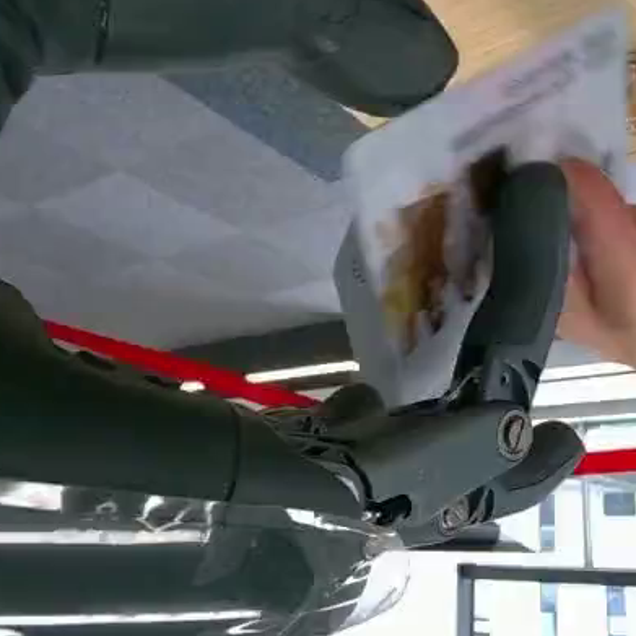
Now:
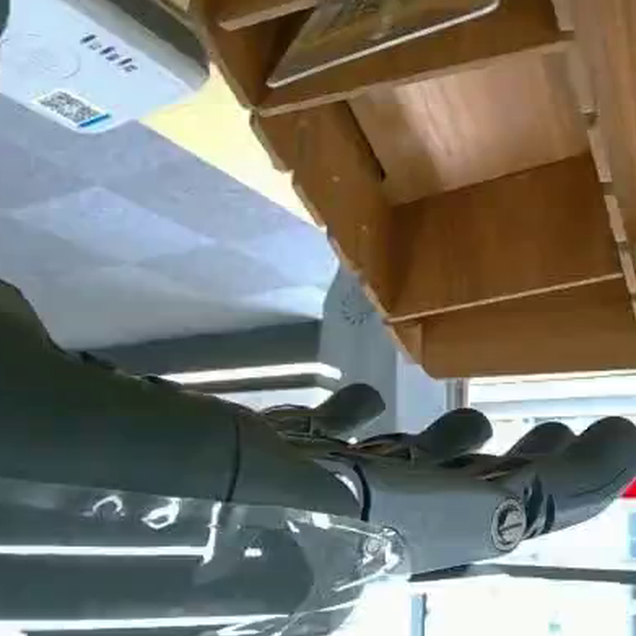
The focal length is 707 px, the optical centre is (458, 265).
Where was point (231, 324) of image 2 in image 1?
[267, 325]
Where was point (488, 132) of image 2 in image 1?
out of view
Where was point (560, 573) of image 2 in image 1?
[612, 581]
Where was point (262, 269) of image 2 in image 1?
[289, 260]
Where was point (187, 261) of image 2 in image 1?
[216, 254]
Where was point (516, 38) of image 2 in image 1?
out of view
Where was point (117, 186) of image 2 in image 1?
[139, 170]
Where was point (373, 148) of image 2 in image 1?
out of view
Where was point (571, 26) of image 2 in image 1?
out of view
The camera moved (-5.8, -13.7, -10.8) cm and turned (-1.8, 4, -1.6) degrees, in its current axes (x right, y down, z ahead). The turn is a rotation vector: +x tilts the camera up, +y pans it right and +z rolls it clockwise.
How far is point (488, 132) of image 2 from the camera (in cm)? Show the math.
In image 1: out of view, so can't triangulate
Estimated depth ≈ 26.7 cm
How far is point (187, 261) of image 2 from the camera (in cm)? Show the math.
In image 1: (216, 254)
Lens distortion: small
Corrected for the turn = (216, 254) rotated by (1.8, -4, 1.6) degrees = (160, 224)
Shift in y = 224 − 261 = -37 px
Pixels from centre = 224 − 265 = -41 px
Depth = (focal length × move down − pixels from centre × move ahead) / shift = (707 × (-13.7) − (-41) × (-10.8)) / (-37) = (-9685.9 − 442.8) / (-37) = -10128.7 / (-37) = 273.7 cm
